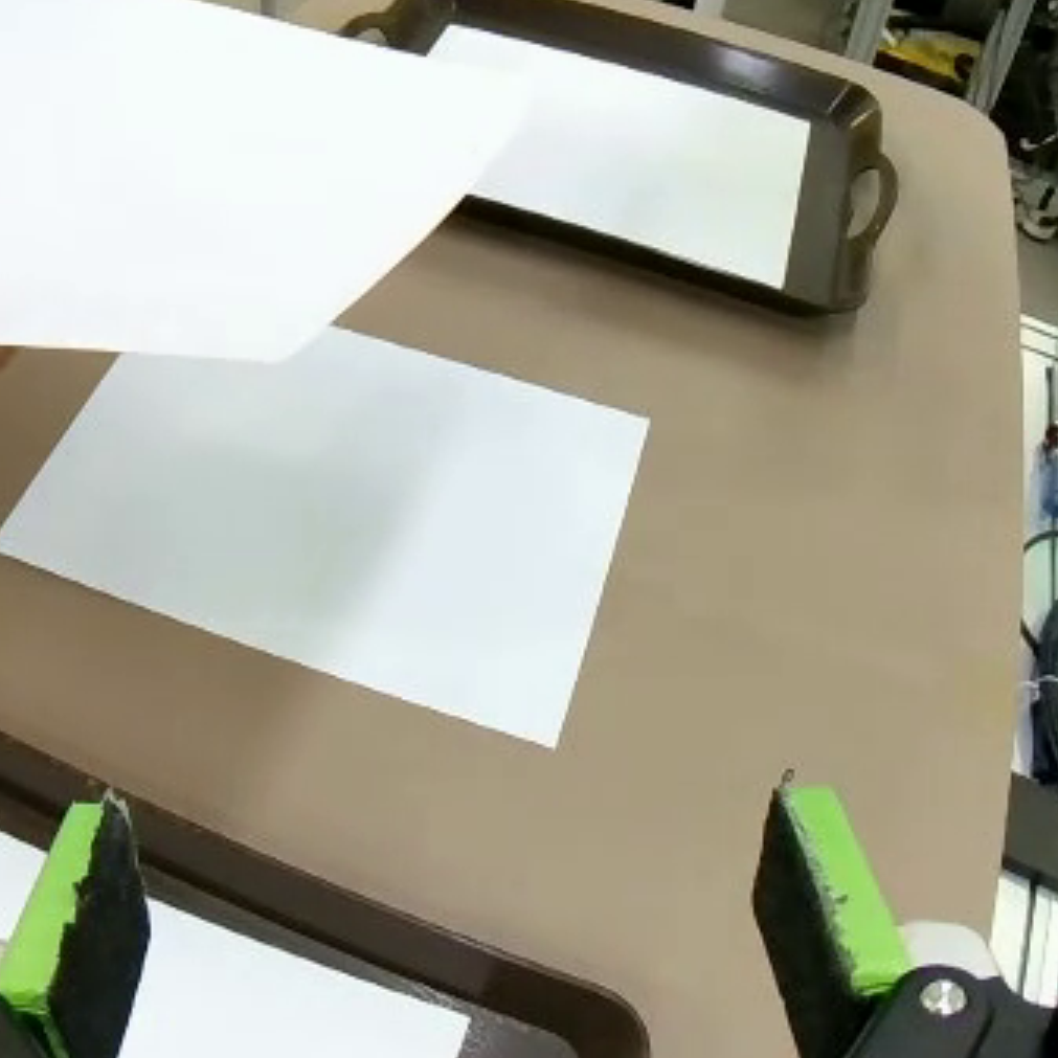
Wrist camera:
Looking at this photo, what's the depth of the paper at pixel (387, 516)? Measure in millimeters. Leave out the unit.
577
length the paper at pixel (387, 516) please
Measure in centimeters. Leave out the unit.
29.2
